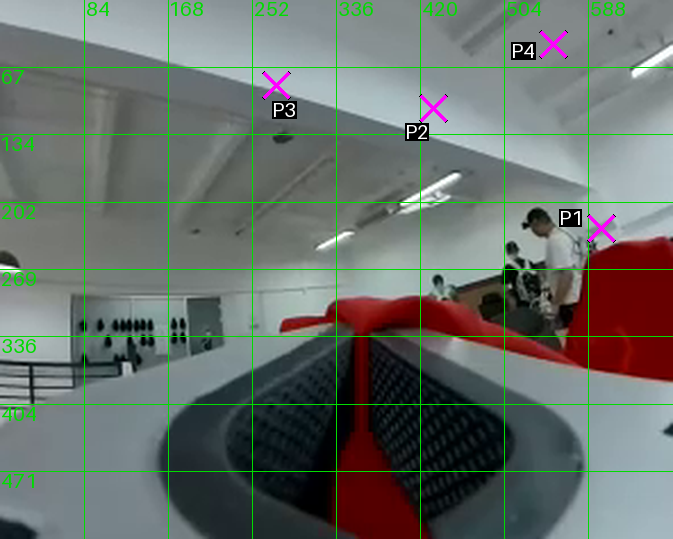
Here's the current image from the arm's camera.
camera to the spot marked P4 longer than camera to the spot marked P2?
yes

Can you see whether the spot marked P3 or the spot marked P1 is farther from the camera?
the spot marked P1

